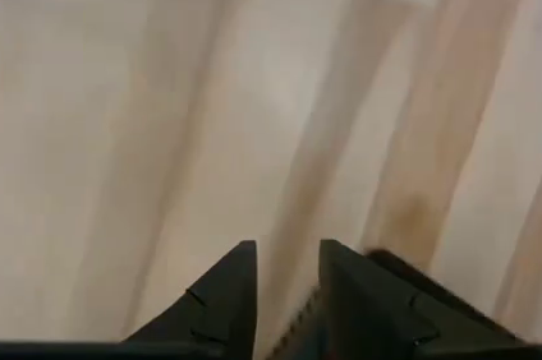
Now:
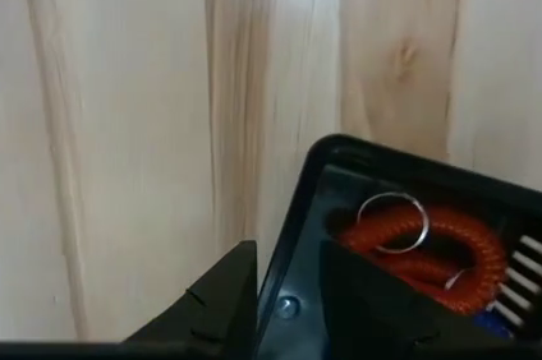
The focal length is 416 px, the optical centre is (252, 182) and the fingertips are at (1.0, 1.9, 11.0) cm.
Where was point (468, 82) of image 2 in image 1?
[452, 231]
